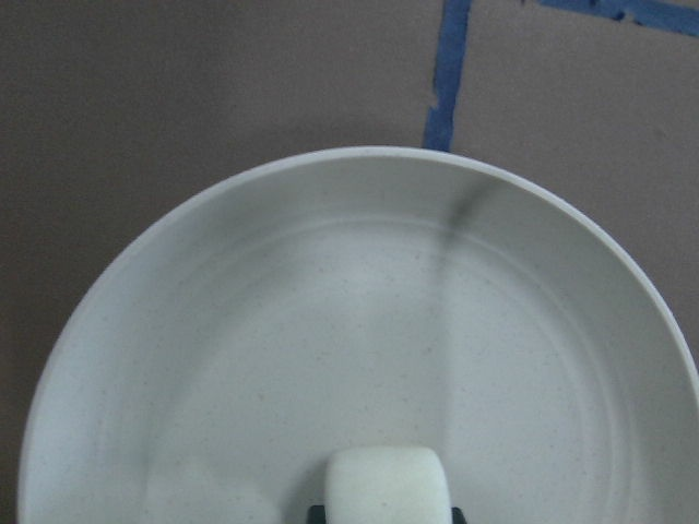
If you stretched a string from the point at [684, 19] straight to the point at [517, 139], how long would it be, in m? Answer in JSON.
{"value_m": 0.078}
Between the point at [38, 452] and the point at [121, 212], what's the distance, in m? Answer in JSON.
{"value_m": 0.077}
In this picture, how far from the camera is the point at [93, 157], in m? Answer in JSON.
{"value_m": 0.168}
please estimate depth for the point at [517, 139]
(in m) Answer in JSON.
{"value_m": 0.181}
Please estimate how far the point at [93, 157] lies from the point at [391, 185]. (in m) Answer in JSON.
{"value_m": 0.099}
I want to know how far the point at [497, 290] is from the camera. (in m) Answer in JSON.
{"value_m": 0.179}
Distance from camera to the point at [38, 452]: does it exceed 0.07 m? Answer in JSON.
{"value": true}
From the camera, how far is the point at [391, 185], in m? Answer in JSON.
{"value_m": 0.161}
